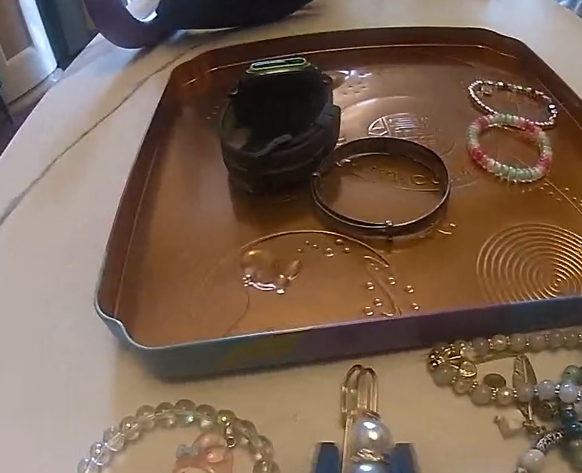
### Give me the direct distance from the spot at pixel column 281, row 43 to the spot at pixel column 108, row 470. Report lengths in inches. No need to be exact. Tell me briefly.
Just about 11 inches.

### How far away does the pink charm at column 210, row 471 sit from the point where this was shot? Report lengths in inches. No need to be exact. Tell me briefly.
Around 5 inches.

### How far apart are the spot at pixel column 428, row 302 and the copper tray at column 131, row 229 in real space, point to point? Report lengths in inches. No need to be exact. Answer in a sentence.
The distance is about 5 inches.

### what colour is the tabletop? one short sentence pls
The tabletop is whitish.

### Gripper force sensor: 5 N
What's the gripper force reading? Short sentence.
The gripper force reads 5 N.

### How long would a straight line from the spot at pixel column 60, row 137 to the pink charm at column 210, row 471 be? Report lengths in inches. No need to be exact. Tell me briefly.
Straight line: 11 inches.

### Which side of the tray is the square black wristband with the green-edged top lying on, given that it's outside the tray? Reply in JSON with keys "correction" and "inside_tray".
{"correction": "The black wristband is inside the tray, not outside it.", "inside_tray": true}

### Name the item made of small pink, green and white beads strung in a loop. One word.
Bracelet

